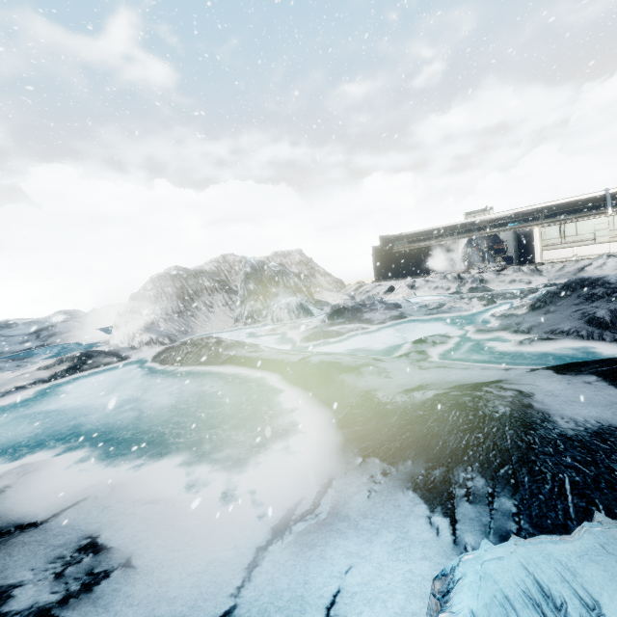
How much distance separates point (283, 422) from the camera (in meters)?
6.98

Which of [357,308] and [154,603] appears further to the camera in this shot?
[357,308]

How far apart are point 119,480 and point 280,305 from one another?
54.3 ft

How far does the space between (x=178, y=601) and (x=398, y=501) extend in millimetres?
2586

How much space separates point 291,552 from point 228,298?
76.8ft

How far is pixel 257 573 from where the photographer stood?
10.8 ft

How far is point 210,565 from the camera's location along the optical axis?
11.6 ft

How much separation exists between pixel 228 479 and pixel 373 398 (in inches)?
122

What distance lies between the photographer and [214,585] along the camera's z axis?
325cm

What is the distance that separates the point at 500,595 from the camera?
6.63 feet

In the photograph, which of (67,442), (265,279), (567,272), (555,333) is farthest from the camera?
(265,279)

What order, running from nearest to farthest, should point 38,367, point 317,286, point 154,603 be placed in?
point 154,603, point 38,367, point 317,286

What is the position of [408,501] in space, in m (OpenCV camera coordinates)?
(1.22, 2.36, 3.76)

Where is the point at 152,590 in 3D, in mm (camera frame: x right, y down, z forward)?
(-1668, 3021, 3305)

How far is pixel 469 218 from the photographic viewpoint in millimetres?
31094

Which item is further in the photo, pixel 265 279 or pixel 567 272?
pixel 265 279

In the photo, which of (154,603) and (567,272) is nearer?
(154,603)

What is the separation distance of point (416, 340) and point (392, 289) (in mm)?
15547

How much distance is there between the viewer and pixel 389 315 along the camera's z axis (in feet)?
52.1

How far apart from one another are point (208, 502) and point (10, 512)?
3.33 meters

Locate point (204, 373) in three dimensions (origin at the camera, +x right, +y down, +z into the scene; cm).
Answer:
(-395, 248, 1175)

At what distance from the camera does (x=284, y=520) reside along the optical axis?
400cm

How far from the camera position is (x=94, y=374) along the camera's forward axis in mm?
14406
